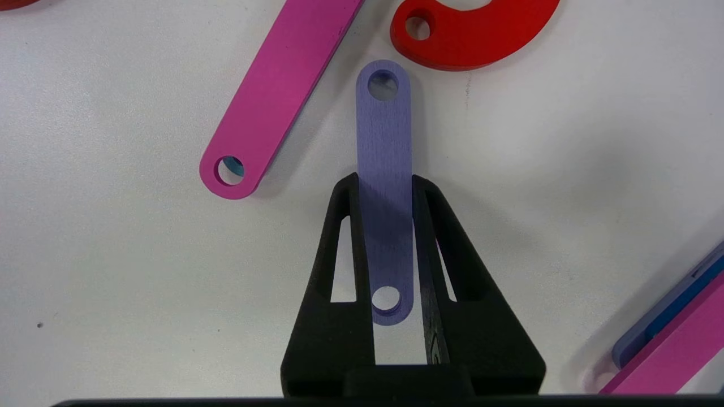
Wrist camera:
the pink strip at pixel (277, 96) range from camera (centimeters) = 11.5
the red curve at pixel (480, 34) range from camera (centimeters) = 12.0
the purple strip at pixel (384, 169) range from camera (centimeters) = 11.4
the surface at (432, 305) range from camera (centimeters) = 8.4
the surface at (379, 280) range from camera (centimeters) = 11.9
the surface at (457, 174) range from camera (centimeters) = 13.2
